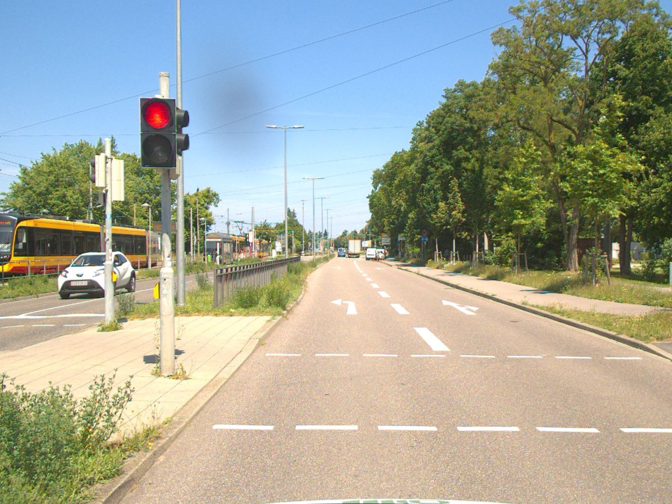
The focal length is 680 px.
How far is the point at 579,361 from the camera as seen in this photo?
365 inches

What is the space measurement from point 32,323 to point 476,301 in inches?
474

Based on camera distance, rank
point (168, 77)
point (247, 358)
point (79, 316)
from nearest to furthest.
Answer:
point (168, 77) → point (247, 358) → point (79, 316)

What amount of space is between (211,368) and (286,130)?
3468 cm

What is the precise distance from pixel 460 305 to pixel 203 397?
42.1 ft

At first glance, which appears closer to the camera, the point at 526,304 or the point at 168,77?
the point at 168,77

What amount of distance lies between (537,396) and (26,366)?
6.09m

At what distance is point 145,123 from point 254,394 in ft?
10.0

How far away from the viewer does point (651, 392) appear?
7245mm

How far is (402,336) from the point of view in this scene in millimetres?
12032

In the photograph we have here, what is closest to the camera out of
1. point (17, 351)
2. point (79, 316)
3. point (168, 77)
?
point (168, 77)

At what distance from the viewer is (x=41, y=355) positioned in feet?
30.5

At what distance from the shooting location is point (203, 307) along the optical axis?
15408 millimetres

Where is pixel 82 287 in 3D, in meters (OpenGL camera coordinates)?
(-8.51, -1.15, -23.12)

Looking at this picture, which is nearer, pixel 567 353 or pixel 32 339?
pixel 567 353

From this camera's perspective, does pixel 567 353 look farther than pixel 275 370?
Yes

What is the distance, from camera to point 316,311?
1693 centimetres

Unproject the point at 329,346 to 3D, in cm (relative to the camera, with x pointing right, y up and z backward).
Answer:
(-10, -140, -1063)

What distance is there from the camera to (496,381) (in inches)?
309

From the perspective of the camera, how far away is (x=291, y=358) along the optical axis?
31.1 ft

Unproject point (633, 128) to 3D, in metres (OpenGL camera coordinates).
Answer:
(16.11, 6.36, -36.09)

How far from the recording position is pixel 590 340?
1134 cm

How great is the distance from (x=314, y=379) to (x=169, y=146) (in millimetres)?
3002
